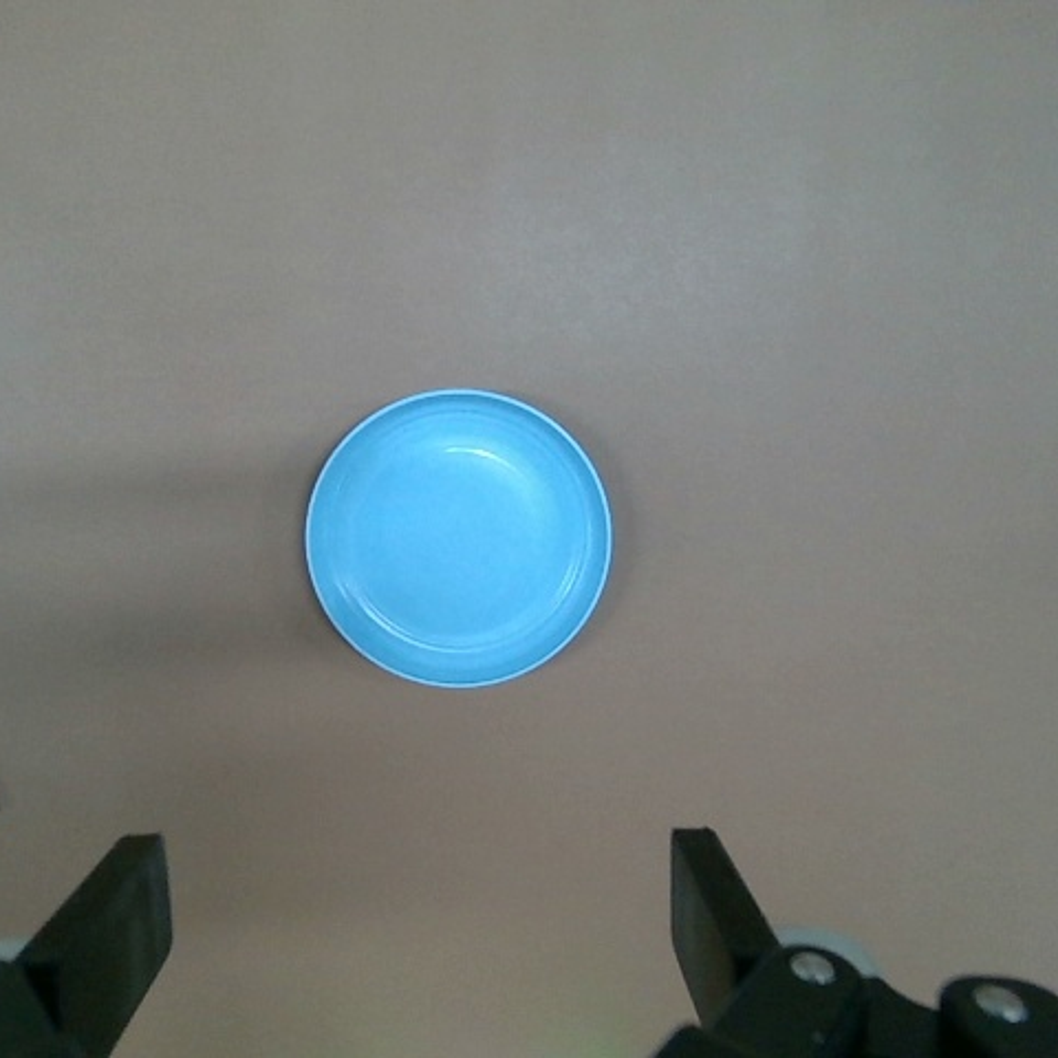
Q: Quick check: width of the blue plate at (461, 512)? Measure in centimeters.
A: 19.8 cm
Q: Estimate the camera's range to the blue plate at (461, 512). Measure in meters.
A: 0.568 m
